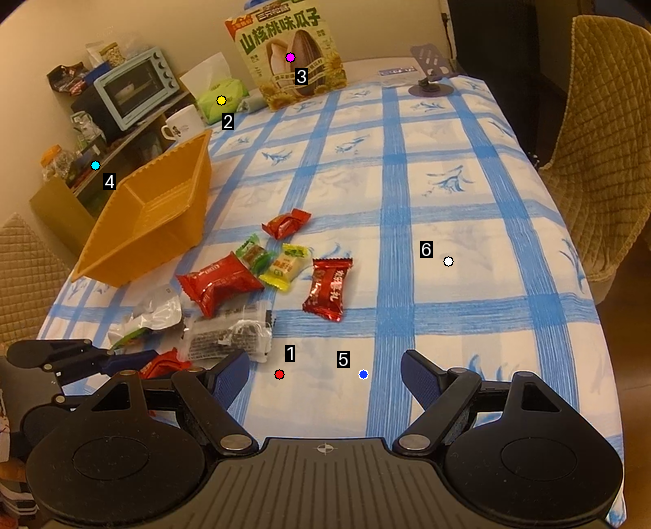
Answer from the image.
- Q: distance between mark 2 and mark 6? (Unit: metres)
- Roughly 0.731 m
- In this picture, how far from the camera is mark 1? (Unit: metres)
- Roughly 0.217 m
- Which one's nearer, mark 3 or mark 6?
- Mark 6
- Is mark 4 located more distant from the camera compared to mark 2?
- Yes
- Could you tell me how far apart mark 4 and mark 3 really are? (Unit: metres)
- Roughly 0.866 m
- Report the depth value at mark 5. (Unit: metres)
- Roughly 0.199 m
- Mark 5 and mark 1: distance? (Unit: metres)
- Roughly 0.062 m
